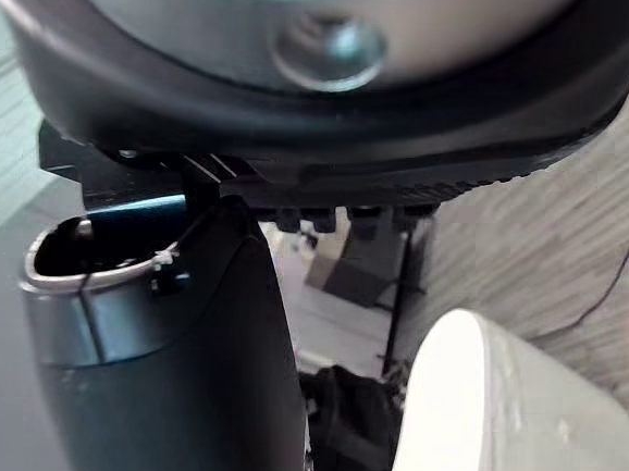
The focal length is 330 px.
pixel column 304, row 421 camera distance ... 0.094 metres
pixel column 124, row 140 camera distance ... 0.058 metres
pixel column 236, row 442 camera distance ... 0.068 metres
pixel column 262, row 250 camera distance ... 0.082 metres
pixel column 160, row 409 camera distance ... 0.058 metres
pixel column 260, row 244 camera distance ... 0.082 metres
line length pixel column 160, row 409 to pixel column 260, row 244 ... 0.041 metres
